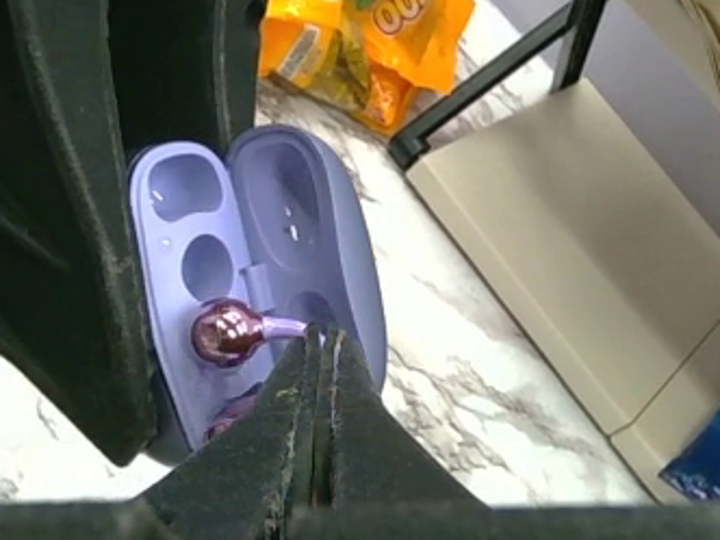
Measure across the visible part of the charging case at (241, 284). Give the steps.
Actual size: about 4.3 cm
Edge pixels: (148, 302), (374, 261)
Size in pixels = sqrt((374 - 148)^2 + (302 - 261)^2) = 230 px
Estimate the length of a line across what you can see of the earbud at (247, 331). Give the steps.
Actual size: about 1.1 cm
Edge pixels: (236, 365), (255, 310)
Size in pixels = sqrt((255 - 236)^2 + (365 - 310)^2) = 58 px
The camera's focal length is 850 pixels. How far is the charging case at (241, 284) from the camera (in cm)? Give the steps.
Distance from the camera = focal length * actual size / size in pixels = 850 * 4.3 / 230 = 15.9 cm
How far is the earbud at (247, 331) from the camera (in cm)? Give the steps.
Distance from the camera = focal length * actual size / size in pixels = 850 * 1.1 / 58 = 16.1 cm
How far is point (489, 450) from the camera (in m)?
0.532
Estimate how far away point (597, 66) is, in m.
0.753
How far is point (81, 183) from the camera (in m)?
0.138
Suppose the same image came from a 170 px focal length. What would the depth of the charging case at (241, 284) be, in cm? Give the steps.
Distance from the camera = focal length * actual size / size in pixels = 170 * 4.3 / 230 = 3.2 cm
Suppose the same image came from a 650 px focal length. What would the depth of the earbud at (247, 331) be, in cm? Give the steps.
Distance from the camera = focal length * actual size / size in pixels = 650 * 1.1 / 58 = 12.3 cm
